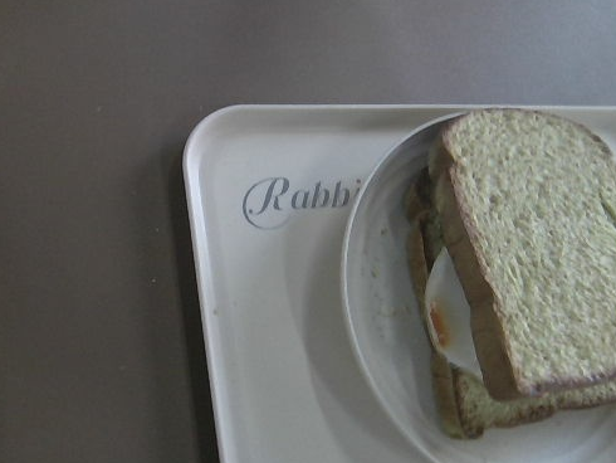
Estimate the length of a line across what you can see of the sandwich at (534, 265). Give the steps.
True span: about 15.9 cm
Edge pixels: (504, 110), (563, 407)
Apparent span = sqrt((563 - 504)^2 + (407 - 110)^2) = 303 px
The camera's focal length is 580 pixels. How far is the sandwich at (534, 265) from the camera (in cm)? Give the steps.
Depth = focal length * true span / apparent span = 580 * 15.9 / 303 = 30.4 cm
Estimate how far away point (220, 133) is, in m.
0.340
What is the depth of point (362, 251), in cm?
31.4
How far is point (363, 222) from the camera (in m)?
0.317
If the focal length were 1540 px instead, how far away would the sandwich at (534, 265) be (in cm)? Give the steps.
Depth = focal length * true span / apparent span = 1540 * 15.9 / 303 = 80.8 cm
